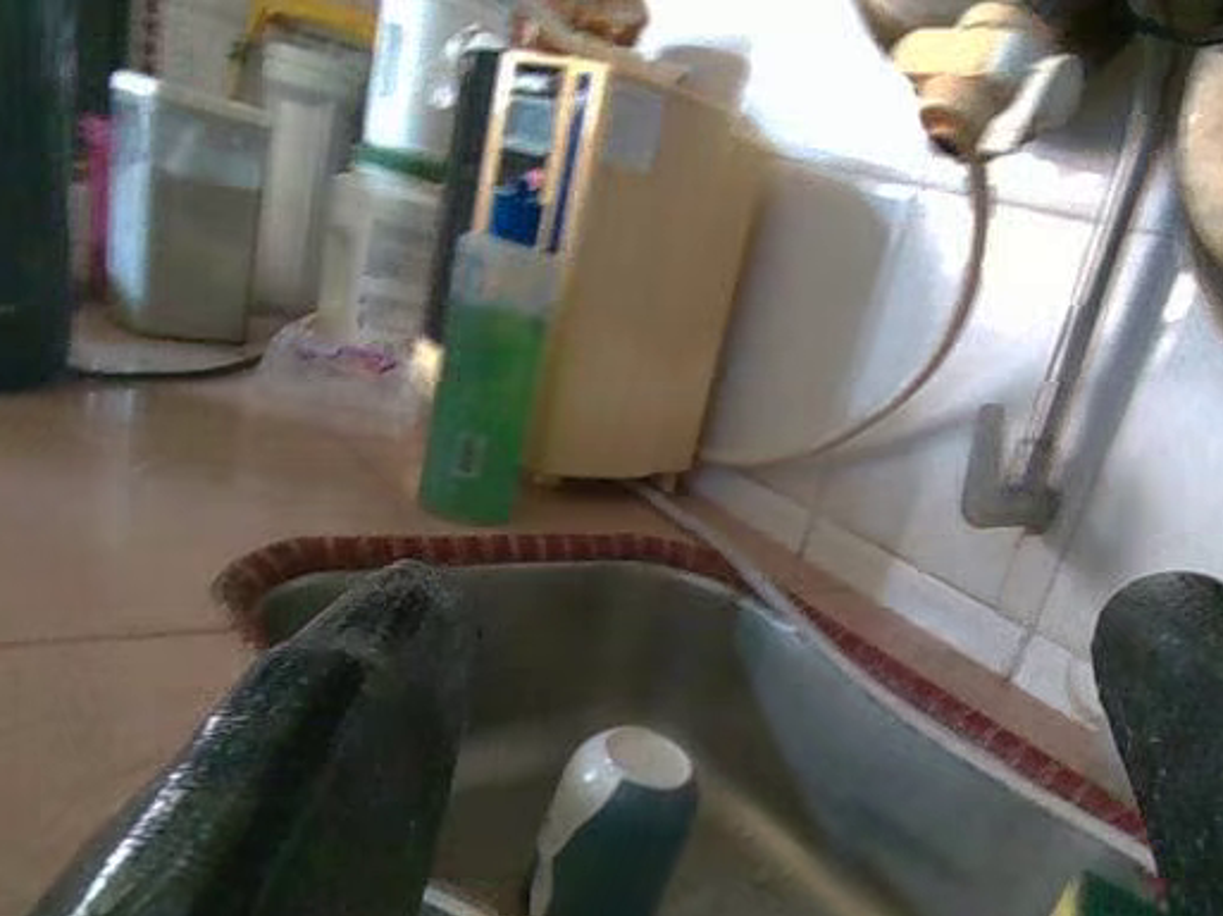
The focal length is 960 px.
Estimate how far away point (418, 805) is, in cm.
8.3
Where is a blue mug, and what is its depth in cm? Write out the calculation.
Position in the image: (618, 821)
Edges: (550, 810), (675, 863)
Apparent size = √((675 - 550)² + (863 - 810)²) = 136 px
Physical size ≈ 7.5 cm
Distance = focal length · physical size / apparent size = 960 · 7.5 / 136 = 52.9 cm
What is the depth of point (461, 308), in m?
0.559
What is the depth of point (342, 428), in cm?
71.0
